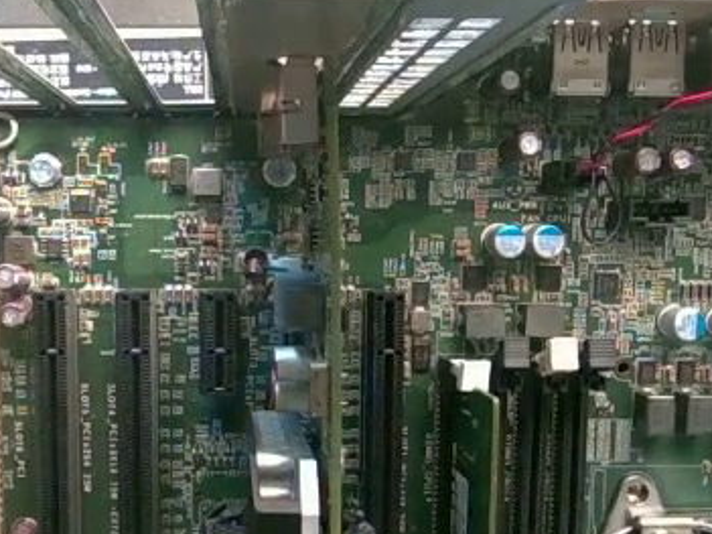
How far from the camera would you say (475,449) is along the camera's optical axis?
18.7 cm

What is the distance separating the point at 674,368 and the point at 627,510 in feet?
0.127

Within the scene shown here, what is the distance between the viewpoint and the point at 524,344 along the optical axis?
0.633 feet

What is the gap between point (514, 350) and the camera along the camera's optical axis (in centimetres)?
19.2

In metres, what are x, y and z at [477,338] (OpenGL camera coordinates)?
(0.030, -0.018, -0.204)

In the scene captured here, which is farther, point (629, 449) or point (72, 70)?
point (629, 449)

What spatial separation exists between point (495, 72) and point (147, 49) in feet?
0.279

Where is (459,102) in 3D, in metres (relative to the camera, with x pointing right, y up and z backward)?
(0.025, 0.041, -0.204)

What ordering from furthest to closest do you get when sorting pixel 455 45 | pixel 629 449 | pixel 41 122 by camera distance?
1. pixel 629 449
2. pixel 41 122
3. pixel 455 45

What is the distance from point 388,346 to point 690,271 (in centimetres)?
8.0

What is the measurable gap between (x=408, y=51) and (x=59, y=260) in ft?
0.354

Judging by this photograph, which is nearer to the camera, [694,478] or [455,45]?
[455,45]

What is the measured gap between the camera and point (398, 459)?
0.662 ft

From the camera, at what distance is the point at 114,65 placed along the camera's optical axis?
0.462ft

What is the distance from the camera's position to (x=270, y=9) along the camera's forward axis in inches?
3.94

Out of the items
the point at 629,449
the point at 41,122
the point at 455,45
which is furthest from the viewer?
the point at 629,449

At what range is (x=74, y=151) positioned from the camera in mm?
192

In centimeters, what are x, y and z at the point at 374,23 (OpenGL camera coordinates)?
(0.2, 3.3, -10.9)

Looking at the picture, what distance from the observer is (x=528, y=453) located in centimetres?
20.7

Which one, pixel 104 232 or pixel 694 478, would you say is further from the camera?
pixel 694 478

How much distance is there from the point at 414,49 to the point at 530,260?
0.095m

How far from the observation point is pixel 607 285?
0.212 m
